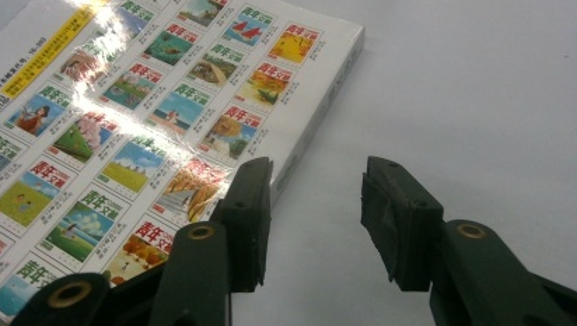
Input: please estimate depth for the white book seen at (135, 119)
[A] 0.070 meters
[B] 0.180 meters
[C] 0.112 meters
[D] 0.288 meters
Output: B
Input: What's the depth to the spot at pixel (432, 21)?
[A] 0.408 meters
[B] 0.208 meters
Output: B
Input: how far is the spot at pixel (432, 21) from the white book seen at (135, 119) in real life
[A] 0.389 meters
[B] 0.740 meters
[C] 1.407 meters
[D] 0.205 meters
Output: D
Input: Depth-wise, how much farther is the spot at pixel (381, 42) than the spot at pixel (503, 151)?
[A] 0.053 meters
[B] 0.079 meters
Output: A
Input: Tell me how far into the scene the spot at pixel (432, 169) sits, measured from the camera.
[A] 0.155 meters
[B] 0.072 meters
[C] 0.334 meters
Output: A
